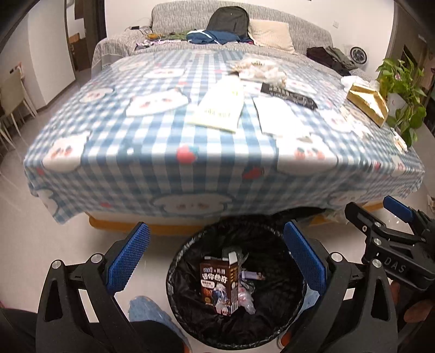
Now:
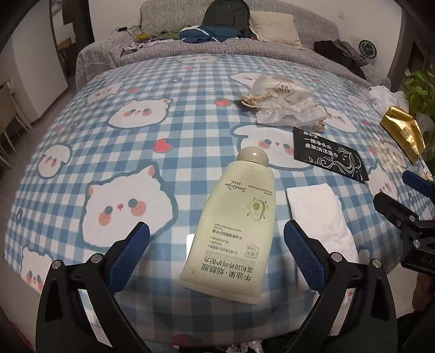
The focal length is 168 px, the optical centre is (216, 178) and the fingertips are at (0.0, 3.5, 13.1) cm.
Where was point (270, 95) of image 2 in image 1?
[248, 66]
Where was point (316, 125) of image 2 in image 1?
[279, 82]
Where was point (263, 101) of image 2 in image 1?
[244, 68]
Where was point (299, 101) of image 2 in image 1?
[268, 70]
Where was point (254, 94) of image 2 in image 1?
[238, 65]
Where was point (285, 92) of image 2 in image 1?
[258, 65]
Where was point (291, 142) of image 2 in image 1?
[259, 87]
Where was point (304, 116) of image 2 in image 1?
[270, 76]
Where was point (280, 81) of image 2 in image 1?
[256, 59]
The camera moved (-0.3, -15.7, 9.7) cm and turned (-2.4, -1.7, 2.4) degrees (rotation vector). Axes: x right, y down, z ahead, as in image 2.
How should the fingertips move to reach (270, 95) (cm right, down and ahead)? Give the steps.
Match in image 1: (248, 66)
Lens distortion: too large to triangulate
Depth by eye: about 20.7 cm
Right of the camera: about 7.6 cm
Down from the camera: about -11.6 cm
Offset = (right, down, depth) - fingertips = (7.6, -11.6, 20.7) - (0.0, 3.5, 13.1) = (7.6, -15.1, 7.6) cm
Between the fingers? no
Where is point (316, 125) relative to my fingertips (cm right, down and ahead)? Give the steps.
Match in image 1: (279, 82)
Lens distortion: too large to triangulate
Depth by eye: about 20.1 cm
Right of the camera: about 14.5 cm
Down from the camera: about -7.7 cm
Offset = (right, down, depth) - fingertips = (14.5, -7.7, 20.1) - (0.0, 3.5, 13.1) = (14.5, -11.2, 7.0) cm
Between the fingers? no
